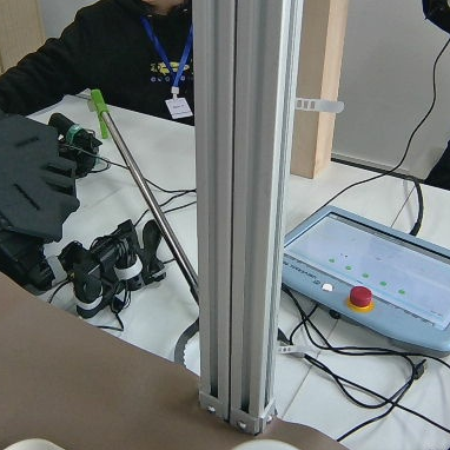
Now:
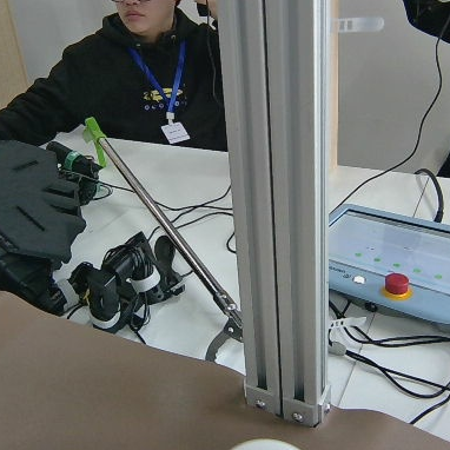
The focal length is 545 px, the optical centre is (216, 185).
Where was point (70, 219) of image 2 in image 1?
[64, 199]
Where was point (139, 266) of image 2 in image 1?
[123, 257]
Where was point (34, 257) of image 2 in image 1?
[27, 235]
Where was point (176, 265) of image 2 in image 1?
[160, 252]
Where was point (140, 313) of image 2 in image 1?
[121, 297]
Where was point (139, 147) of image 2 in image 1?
[141, 121]
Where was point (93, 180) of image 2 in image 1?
[92, 155]
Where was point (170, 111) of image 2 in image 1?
[175, 85]
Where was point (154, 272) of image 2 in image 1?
[137, 262]
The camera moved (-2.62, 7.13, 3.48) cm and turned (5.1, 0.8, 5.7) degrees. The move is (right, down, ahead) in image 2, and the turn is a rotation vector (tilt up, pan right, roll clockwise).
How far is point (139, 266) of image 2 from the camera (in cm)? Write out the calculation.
Match in image 1: (123, 257)
Lens distortion: small
Without the rotation = (123, 257) rotated by (-5.1, -0.8, -5.7) degrees = (124, 317)
Shift in y = 317 - 266 = 51 px
Pixels from centre = 317 - 185 = 132 px
Depth = (focal length * move down - pixels from centre * move ahead) / shift = (545 * 7.13 - 132 * 3.48) / 51 = (3885.85 - 459.36) / 51 = 3426.49 / 51 = 67.2 cm
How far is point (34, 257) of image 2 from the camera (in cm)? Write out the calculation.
Match in image 1: (27, 235)
Lens distortion: small
Without the rotation = (27, 235) rotated by (-5.1, -0.8, -5.7) degrees = (24, 304)
Shift in y = 304 - 257 = 47 px
Pixels from centre = 304 - 185 = 119 px
Depth = (focal length * move down - pixels from centre * move ahead) / shift = (545 * 7.13 - 119 * 3.48) / 47 = (3885.85 - 414.12) / 47 = 3471.73 / 47 = 73.9 cm
